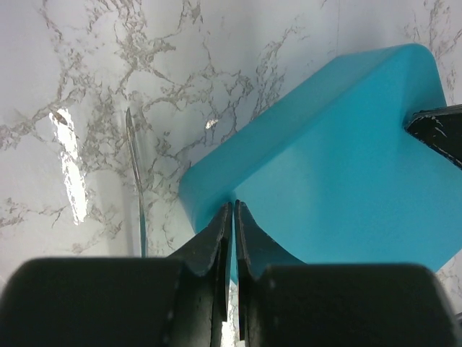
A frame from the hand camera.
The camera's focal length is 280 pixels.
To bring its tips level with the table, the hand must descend 7 cm.
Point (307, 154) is 6 cm above the table.
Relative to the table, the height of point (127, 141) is 0 cm.
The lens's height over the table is 20 cm.
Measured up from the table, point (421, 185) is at 6 cm.
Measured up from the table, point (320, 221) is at 6 cm.
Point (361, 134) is 6 cm above the table.
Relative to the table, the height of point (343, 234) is 6 cm.
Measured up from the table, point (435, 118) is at 8 cm.
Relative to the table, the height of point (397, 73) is 6 cm.
